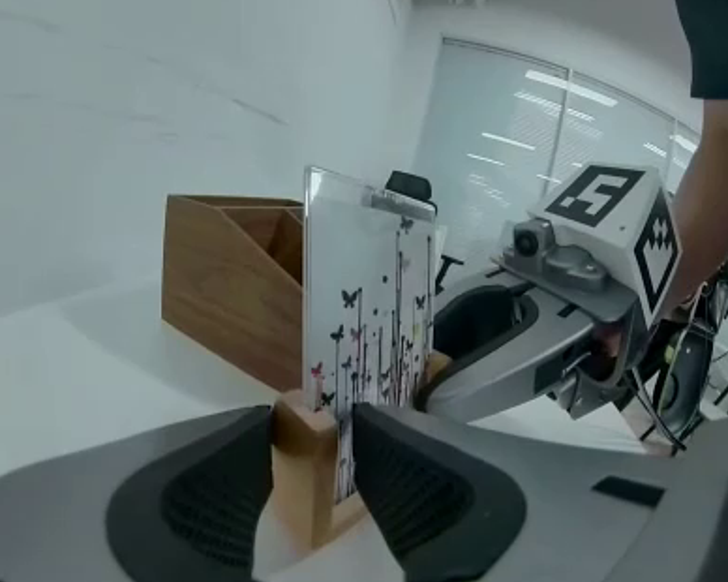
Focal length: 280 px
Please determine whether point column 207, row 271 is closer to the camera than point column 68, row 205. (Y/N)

Y

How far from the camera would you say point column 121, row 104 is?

11.6 inches

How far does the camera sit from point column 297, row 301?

6.8 inches

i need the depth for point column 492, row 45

71.1 inches

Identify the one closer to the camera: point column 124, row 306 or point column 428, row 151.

point column 124, row 306

